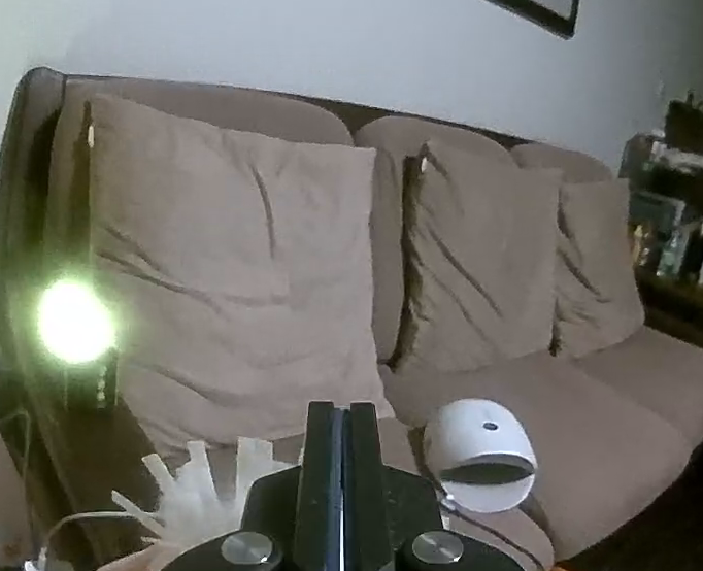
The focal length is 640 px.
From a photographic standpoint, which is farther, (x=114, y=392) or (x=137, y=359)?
(x=137, y=359)

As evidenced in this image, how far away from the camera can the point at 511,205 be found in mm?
1435

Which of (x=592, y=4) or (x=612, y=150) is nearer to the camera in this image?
(x=592, y=4)

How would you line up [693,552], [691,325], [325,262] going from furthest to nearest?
[691,325], [693,552], [325,262]

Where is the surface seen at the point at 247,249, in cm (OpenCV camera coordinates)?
(-15.9, -5.4, 96.6)

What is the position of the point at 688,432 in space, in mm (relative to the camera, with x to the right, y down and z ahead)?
(801, 356, 1336)

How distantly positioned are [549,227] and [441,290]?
41.7 centimetres

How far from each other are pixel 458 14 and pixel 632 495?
3.989ft

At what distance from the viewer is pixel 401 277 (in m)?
1.29

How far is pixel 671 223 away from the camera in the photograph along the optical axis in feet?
7.51

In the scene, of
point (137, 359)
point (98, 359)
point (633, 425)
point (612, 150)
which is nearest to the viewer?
point (98, 359)

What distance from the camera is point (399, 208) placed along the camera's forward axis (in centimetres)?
128.2

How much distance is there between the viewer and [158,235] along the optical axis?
2.854 feet

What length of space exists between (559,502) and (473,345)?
17.76 inches

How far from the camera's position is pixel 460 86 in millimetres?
1621

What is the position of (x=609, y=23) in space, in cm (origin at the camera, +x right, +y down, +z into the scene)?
(95.0, -94.7, 204.5)

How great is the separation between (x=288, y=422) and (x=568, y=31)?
1599 mm

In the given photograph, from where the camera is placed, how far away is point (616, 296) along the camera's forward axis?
5.668ft

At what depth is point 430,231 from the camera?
4.249 ft

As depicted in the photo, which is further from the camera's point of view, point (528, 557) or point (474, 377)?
point (474, 377)

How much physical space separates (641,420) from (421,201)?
2.288 feet

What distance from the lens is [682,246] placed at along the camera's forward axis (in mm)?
2112

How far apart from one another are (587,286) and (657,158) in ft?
3.69
